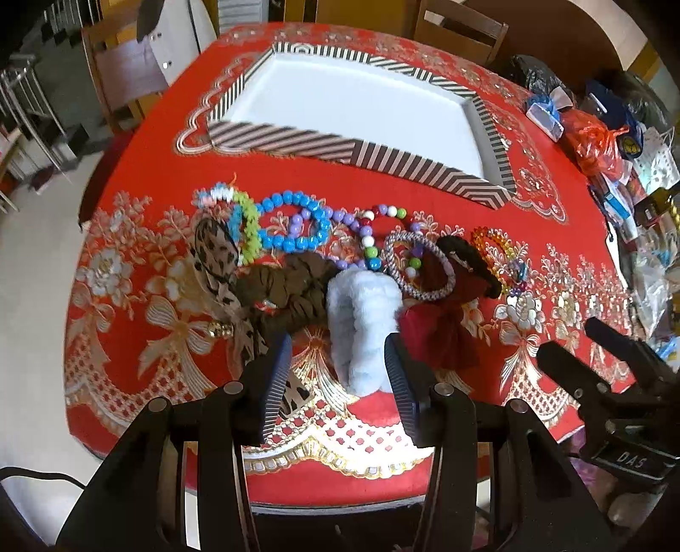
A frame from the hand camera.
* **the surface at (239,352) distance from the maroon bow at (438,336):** 13.8 cm
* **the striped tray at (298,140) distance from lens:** 21.4 cm
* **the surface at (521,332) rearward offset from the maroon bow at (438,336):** 3.8 cm
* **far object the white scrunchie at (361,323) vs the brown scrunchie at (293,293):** the brown scrunchie
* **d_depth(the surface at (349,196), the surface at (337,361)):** 6.4 cm
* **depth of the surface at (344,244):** 21.2 cm
